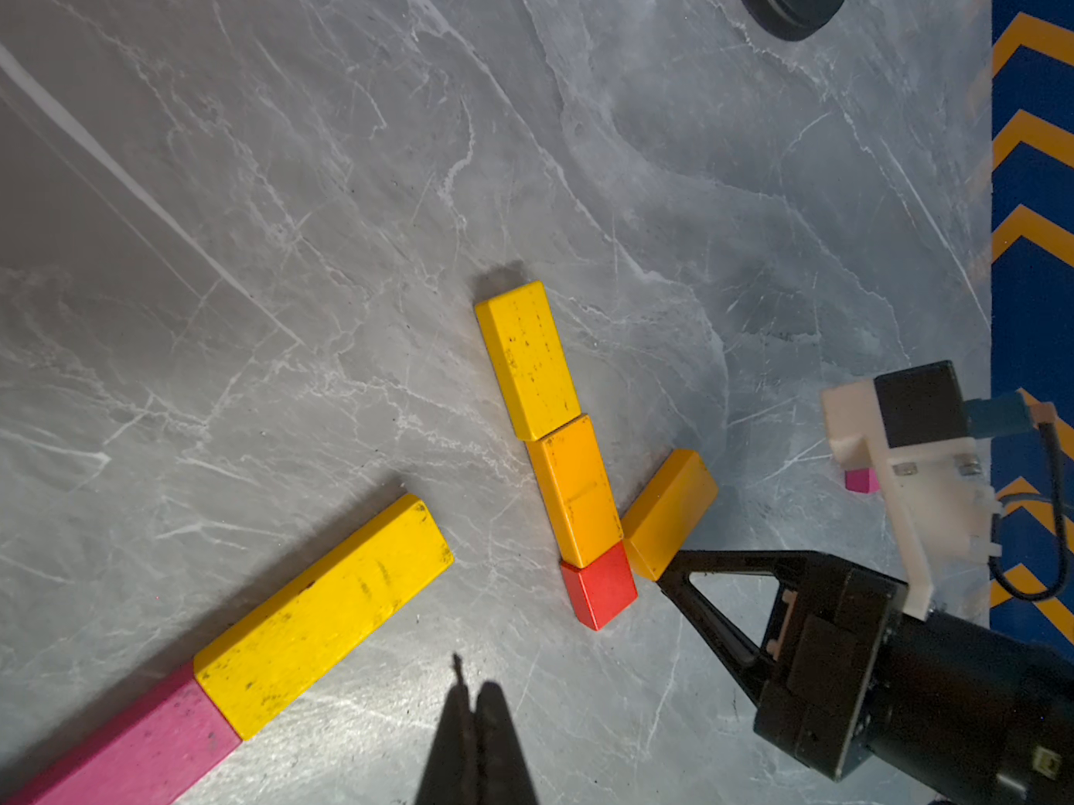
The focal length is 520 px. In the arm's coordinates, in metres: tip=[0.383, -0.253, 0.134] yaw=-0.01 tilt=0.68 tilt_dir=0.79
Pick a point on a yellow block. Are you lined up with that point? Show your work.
Yellow block: pixel (296, 636)
Where the gripper would land, going straight down: (338, 569)
Error right in the image ≈ -0.014 m
Error up in the image ≈ -0.020 m
Image right, in the arm's axes = (cos(yaw), sin(yaw)) = (cos(-0.01), sin(-0.01)) = (1.000, -0.010)
Image up, in the arm's axes = (-sin(yaw), cos(yaw)) = (0.010, 1.000)
Move = error right · image right + error up · image up = -0.014 · (1.000, -0.010) + (-0.020) · (0.010, 1.000) = (-0.014, -0.020) m
Target = tip + move = (0.383, -0.253) + (-0.014, -0.020) = (0.369, -0.273) m
Length of the move = √((-0.014)² + (-0.020)²) = 0.024 m
Lined up (within 0.02 m)? 0.024 ≥ 0.02, so no
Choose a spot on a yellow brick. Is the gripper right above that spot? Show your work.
Yellow brick: pixel (673, 504)
Where the gripper would land, going straight down: (338, 569)
Error right in the image ≈ 0.171 m
Error up in the image ≈ 0.009 m
Image right, in the arm's axes = (cos(yaw), sin(yaw)) = (cos(-0.01), sin(-0.01)) = (1.000, -0.010)
Image up, in the arm's axes = (-sin(yaw), cos(yaw)) = (0.010, 1.000)
Move = error right · image right + error up · image up = 0.171 · (1.000, -0.010) + 0.009 · (0.010, 1.000) = (0.171, 0.007) m
Target = tip + move = (0.383, -0.253) + (0.171, 0.007) = (0.554, -0.246) m
Length of the move = √(0.171² + 0.007²) = 0.171 m
Lined up (within 0.02 m)? 0.171 ≥ 0.02, so no
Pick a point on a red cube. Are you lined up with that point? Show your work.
Red cube: pixel (600, 588)
Where the gripper would land, going straight down: (338, 569)
Error right in the image ≈ 0.122 m
Error up in the image ≈ -0.025 m
Image right, in the arm's axes = (cos(yaw), sin(yaw)) = (cos(-0.01), sin(-0.01)) = (1.000, -0.010)
Image up, in the arm's axes = (-sin(yaw), cos(yaw)) = (0.010, 1.000)
Move = error right · image right + error up · image up = 0.122 · (1.000, -0.010) + (-0.025) · (0.010, 1.000) = (0.122, -0.026) m
Target = tip + move = (0.383, -0.253) + (0.122, -0.026) = (0.505, -0.279) m
Length of the move = √(0.122² + (-0.026)²) = 0.125 m
Lined up (within 0.02 m)? 0.125 ≥ 0.02, so no
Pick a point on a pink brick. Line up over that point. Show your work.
Pink brick: pixel (100, 794)
Where the gripper would land, going straight down: (338, 569)
Error right in the image ≈ -0.069 m
Error up in the image ≈ -0.055 m
Image right, in the arm's axes = (cos(yaw), sin(yaw)) = (cos(-0.01), sin(-0.01)) = (1.000, -0.010)
Image up, in the arm's axes = (-sin(yaw), cos(yaw)) = (0.010, 1.000)
Move = error right · image right + error up · image up = -0.069 · (1.000, -0.010) + (-0.055) · (0.010, 1.000) = (-0.070, -0.054) m
Target = tip + move = (0.383, -0.253) + (-0.070, -0.054) = (0.313, -0.307) m
Length of the move = √((-0.070)² + (-0.054)²) = 0.088 m
Lined up to begin with (within 0.02 m)? 0.088 ≥ 0.02, so no
